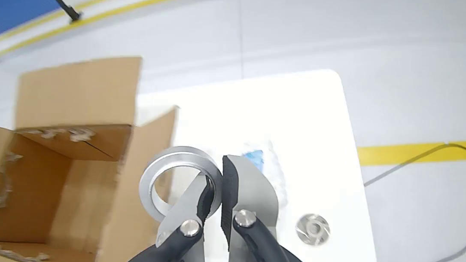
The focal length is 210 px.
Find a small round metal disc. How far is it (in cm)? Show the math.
Location: (312, 230)
Edge pixels: (298, 234), (328, 224)
Span in pixels = sqrt((328 - 298)**2 + (234 - 224)**2) = 32 px
Actual span ~ 5.7 cm
Distance = focal length * actual span / span in pixels = 210 * 5.7 / 32 = 37.4 cm
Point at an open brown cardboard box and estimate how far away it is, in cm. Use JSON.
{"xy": [32, 192], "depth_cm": 45.1}
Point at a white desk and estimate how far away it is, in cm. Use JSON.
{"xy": [320, 115], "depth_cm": 43.9}
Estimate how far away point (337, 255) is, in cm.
35.2
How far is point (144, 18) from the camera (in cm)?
169.3
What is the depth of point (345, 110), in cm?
43.2
